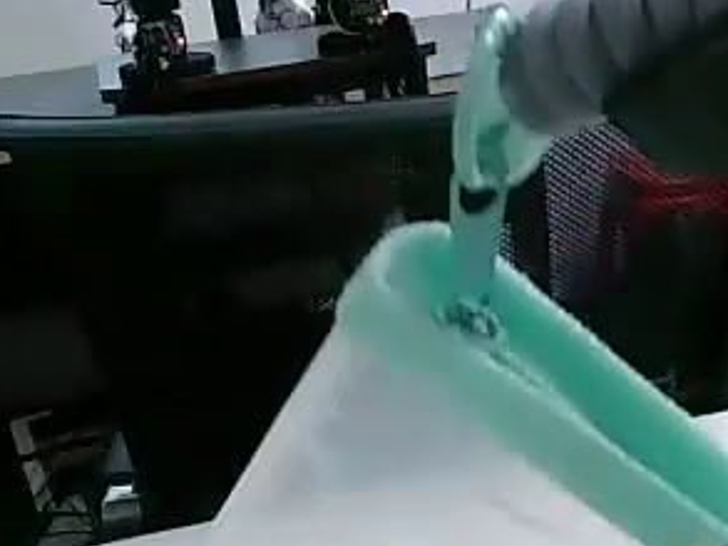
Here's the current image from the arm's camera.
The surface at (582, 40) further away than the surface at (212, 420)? No
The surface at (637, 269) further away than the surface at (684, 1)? Yes
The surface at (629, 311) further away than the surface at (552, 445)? Yes
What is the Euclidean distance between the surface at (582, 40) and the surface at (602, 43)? 0.3 cm
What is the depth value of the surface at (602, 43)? 13.6 cm
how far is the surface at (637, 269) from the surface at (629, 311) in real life 3.3 cm
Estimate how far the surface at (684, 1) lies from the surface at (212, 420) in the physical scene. 63.1 cm
